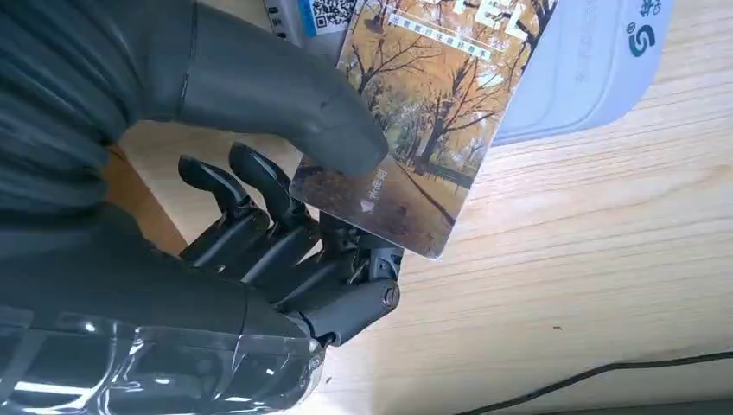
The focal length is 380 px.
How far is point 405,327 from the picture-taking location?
0.26m

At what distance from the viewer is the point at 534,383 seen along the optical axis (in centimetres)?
30.2

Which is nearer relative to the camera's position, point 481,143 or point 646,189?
point 481,143

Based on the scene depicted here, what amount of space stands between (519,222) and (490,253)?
2.6cm

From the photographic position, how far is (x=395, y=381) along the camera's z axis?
0.30 metres

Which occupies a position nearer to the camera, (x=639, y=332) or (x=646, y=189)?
(x=646, y=189)

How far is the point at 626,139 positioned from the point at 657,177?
3.0 cm

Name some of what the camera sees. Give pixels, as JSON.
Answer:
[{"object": "card", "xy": [424, 122]}]

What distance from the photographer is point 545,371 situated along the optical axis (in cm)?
29.1

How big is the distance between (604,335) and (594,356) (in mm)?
27

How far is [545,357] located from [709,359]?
0.393 ft

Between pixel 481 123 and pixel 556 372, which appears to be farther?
pixel 556 372

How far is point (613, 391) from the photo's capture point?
1.011 ft

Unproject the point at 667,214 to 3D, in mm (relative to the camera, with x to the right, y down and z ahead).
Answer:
(159, 2, 196)

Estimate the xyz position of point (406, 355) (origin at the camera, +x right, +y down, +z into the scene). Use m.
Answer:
(0.029, 0.108, 0.276)

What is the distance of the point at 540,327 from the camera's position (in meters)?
0.26

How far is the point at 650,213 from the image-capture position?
0.20 meters

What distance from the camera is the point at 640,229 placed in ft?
0.66
